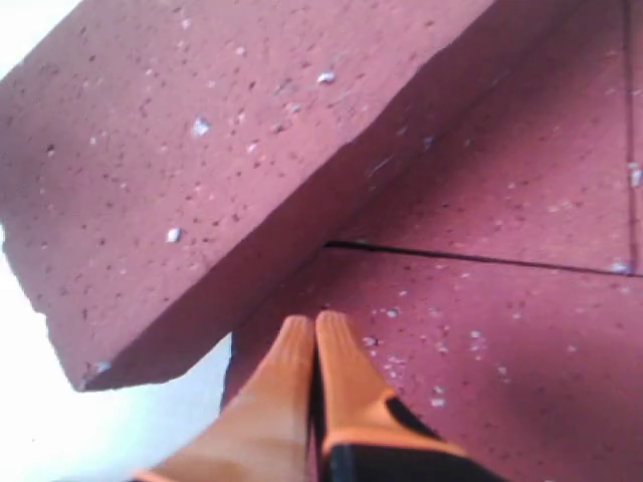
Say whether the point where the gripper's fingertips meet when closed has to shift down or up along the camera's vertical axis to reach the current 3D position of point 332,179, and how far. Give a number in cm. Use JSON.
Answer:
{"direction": "up", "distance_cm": 4.4}

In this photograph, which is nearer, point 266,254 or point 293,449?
point 293,449

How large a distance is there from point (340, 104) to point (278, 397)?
3.45 inches

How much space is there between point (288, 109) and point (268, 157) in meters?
0.015

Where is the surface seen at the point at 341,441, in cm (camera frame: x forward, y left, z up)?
(6.8, -0.3, -3.0)

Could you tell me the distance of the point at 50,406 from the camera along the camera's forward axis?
203mm

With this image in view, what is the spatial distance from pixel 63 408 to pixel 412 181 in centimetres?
16.5

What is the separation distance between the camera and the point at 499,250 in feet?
0.539

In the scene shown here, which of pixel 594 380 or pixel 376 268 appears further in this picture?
pixel 376 268

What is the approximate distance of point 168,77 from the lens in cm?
16.4

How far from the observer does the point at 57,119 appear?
0.577 feet

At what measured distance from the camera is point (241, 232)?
14.0 centimetres

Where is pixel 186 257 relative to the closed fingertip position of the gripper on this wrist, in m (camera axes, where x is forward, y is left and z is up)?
(0.024, 0.038, 0.021)

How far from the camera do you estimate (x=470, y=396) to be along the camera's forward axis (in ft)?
0.513

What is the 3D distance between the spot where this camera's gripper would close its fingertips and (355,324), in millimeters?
55

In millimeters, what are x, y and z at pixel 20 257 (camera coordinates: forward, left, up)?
(165, 99, -12)

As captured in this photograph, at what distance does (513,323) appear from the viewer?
0.519ft

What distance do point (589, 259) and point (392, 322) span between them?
2.55 inches

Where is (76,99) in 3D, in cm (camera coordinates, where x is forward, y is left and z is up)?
(17.5, 8.5, 4.2)

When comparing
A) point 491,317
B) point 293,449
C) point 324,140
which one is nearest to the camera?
point 293,449

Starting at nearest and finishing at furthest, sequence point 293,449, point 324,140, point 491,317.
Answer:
point 293,449 → point 324,140 → point 491,317

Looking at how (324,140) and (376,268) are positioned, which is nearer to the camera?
(324,140)

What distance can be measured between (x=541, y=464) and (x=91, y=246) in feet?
0.492

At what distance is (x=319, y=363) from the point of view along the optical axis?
0.309 feet

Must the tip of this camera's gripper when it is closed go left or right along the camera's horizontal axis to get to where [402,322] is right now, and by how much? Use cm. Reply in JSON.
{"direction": "right", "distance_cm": 2.9}

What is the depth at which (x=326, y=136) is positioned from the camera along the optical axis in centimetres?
14.0

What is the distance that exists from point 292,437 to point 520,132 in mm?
142
